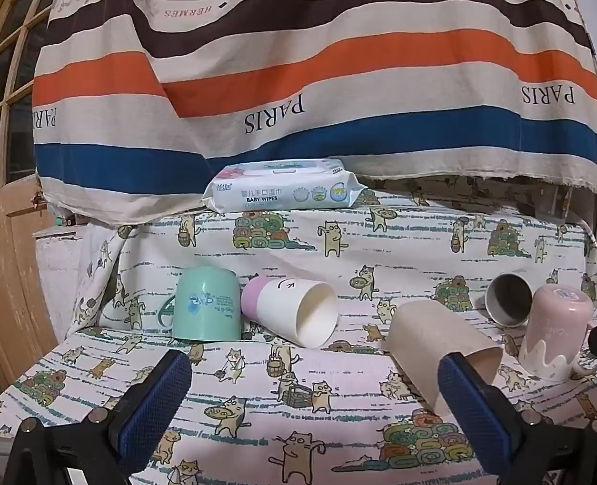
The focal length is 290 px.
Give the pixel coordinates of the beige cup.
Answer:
(437, 359)

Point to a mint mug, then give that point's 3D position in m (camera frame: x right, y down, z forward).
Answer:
[203, 304], at (-0.111, 0.070, 0.323)

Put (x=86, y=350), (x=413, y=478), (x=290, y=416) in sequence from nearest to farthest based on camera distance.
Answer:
(x=413, y=478), (x=290, y=416), (x=86, y=350)

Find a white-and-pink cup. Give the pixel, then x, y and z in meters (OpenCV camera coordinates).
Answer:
(294,307), at (-0.004, 0.067, 0.300)

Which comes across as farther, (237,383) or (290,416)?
(237,383)

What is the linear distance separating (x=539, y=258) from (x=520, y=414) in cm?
51.8

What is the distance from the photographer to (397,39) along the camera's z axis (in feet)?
1.191

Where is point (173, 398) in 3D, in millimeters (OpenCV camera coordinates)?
(-45, 53, 85)

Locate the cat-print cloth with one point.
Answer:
(314, 474)

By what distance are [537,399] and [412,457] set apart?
15.5 cm

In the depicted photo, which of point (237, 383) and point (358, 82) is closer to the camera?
point (237, 383)

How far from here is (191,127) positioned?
1.355ft

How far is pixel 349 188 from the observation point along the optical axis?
38.6cm

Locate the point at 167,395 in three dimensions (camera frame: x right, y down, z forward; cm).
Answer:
(-4.5, 5.0, 8.1)

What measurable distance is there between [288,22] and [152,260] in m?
0.433

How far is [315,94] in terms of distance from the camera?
42.2 cm

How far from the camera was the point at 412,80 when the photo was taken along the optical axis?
382 mm

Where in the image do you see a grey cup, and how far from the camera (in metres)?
(509, 299), 0.373 metres

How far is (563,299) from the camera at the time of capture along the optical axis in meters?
0.208

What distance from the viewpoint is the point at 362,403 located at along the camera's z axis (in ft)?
0.745

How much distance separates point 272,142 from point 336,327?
1.022 feet

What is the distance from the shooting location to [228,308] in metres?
0.339
